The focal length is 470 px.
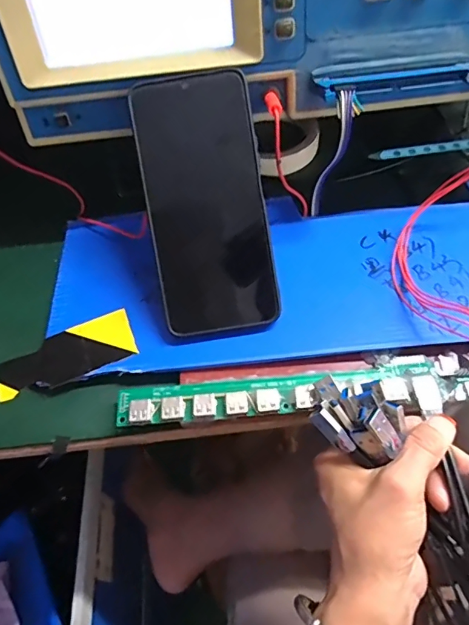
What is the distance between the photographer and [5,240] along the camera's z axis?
399mm

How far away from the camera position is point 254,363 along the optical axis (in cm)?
30.6

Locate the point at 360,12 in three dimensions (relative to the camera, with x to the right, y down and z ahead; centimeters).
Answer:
(7.7, -18.4, 28.6)

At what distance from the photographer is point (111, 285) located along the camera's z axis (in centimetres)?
34.9

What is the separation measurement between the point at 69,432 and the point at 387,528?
196mm

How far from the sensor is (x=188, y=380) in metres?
0.30

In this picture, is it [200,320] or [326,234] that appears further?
[326,234]

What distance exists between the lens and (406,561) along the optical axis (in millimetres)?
231

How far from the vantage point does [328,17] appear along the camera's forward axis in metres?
0.29

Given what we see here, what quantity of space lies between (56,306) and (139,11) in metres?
0.21

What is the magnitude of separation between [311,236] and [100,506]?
1.319 ft

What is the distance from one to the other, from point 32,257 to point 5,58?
150 mm

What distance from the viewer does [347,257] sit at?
341 mm

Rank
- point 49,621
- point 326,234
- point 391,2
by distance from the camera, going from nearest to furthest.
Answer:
1. point 391,2
2. point 326,234
3. point 49,621

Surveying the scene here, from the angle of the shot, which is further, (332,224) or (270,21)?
(332,224)

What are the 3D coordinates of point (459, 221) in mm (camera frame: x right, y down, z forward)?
(170, -69, 353)

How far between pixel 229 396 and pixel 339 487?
0.267ft

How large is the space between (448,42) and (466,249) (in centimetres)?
13.6

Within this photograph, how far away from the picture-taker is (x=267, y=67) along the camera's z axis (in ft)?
0.99

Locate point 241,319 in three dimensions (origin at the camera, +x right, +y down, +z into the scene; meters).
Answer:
(0.005, 0.005, 0.308)

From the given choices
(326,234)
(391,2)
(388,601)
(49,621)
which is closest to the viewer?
(388,601)

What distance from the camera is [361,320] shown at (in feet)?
1.03
